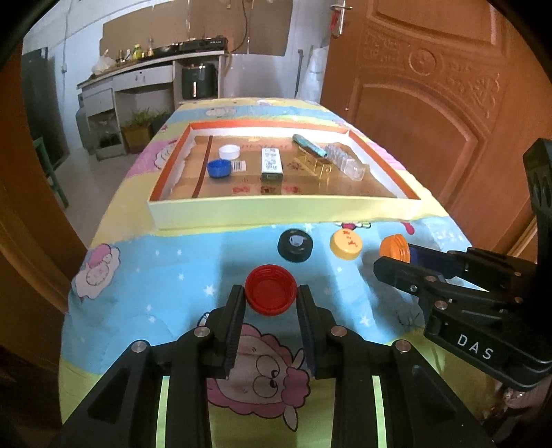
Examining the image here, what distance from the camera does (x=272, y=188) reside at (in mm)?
233

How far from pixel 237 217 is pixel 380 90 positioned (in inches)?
26.92

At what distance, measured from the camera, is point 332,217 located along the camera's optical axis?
209 mm

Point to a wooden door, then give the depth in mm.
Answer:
[431,103], 381 mm

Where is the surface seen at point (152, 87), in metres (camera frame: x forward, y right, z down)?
(1.243, -1.007, -1.248)

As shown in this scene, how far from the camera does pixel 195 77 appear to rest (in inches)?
45.69

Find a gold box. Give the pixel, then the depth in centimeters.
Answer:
(316,165), 27.4 centimeters

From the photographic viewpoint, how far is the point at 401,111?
48.7 cm

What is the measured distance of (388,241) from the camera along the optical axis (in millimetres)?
149

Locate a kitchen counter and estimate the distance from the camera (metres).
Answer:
[148,74], 0.961 metres

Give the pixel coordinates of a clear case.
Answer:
(348, 164)

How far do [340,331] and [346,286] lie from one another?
98mm

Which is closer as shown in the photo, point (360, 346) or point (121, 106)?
point (360, 346)

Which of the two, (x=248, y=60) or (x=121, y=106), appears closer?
(x=121, y=106)

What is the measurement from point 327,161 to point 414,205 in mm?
129

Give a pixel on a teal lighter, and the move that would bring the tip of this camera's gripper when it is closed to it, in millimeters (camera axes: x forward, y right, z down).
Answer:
(309, 146), offset (165, 55, -168)

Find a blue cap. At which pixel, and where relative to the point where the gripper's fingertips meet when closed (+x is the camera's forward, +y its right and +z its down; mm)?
(218, 169), offset (110, -65, -114)

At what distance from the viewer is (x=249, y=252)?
18.1 centimetres

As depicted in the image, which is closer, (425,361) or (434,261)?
(425,361)

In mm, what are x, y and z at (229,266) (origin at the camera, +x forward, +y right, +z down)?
(169, -35, 25)

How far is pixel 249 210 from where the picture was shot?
187 mm

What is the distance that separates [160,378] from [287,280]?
0.289 ft

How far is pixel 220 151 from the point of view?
280 mm
